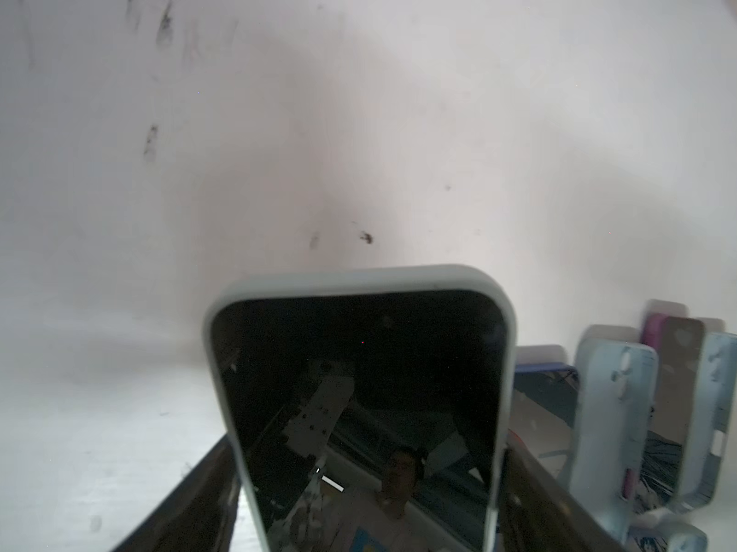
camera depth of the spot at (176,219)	4.2 inches
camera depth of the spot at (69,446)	3.9 inches
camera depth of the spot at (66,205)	3.7 inches
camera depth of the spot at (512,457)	3.0 inches
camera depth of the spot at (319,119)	4.8 inches
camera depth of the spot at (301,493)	3.4 inches
